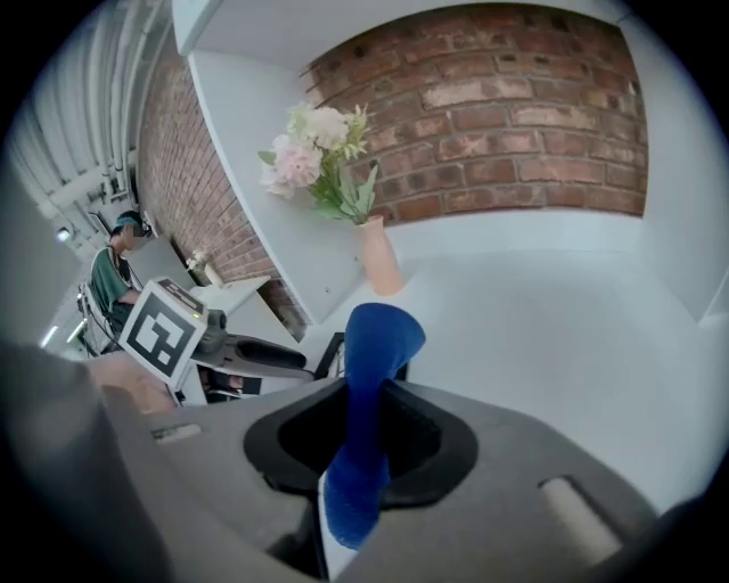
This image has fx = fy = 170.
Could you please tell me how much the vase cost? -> I'm sorry, but the vase's price can't be determined from this photo.
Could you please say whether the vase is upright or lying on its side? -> It is upright.
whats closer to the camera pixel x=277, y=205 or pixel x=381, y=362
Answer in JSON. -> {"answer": "pixel x=381, y=362"}
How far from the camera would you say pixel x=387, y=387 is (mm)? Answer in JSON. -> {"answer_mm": 91}
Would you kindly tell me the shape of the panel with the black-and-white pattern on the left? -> The patterned panel is square.
